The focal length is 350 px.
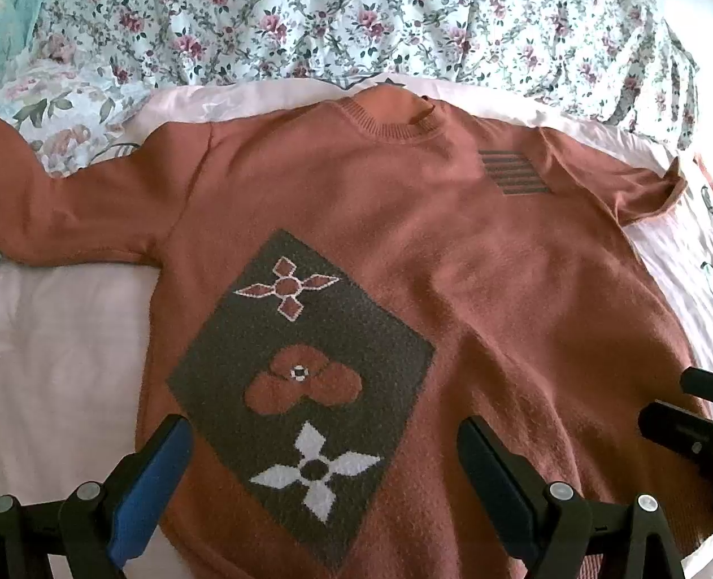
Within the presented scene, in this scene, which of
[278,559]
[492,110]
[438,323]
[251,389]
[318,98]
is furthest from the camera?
[492,110]

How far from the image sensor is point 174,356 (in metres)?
0.215

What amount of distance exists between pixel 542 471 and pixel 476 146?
381 mm

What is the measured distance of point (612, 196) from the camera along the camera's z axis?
0.364m

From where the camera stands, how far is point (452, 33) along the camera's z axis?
0.435 metres

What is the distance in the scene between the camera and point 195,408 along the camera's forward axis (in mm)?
194

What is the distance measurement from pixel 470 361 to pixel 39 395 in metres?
0.334

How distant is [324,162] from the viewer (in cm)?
34.8

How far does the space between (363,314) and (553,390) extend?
6.15 inches

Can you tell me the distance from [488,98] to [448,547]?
2.013ft

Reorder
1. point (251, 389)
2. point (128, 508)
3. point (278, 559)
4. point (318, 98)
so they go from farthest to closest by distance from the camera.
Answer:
point (318, 98)
point (251, 389)
point (278, 559)
point (128, 508)

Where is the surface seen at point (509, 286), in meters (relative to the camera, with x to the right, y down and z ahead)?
(0.134, -0.005, 0.285)

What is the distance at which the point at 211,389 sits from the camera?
20.4 cm

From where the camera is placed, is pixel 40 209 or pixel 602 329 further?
pixel 40 209

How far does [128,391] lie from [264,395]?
0.331 feet

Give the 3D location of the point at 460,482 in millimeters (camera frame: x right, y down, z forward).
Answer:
(65, 113, 178)

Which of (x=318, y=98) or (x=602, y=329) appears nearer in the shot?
(x=602, y=329)

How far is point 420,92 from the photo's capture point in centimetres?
46.8

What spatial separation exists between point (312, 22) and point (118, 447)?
0.582m

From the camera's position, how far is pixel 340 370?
0.221 meters

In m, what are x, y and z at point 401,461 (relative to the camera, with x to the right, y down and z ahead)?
(0.028, 0.100, 0.185)

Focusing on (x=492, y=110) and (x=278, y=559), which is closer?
(x=278, y=559)

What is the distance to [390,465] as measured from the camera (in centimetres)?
18.4
